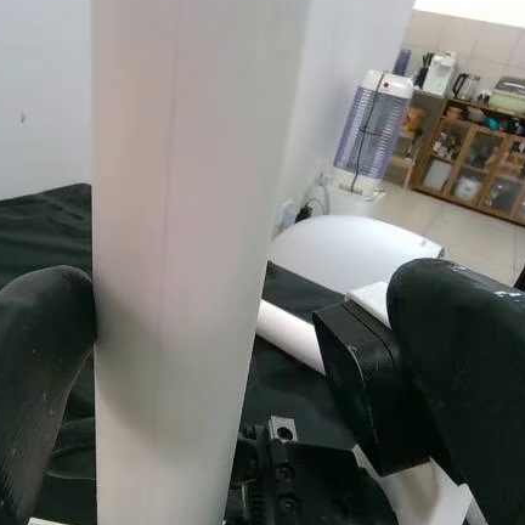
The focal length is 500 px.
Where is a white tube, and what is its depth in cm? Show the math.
Location: (286, 329)
Edge pixels: (285, 350), (302, 321)
Size in the image = sqrt((302 - 285)^2 + (350 - 321)^2) = 34 px
Actual size ≈ 3.6 cm
Depth = focal length * actual size / size in the image = 500 * 3.6 / 34 = 52.9 cm
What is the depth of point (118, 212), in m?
0.08
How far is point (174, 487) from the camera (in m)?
0.11
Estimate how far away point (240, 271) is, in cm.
8.8
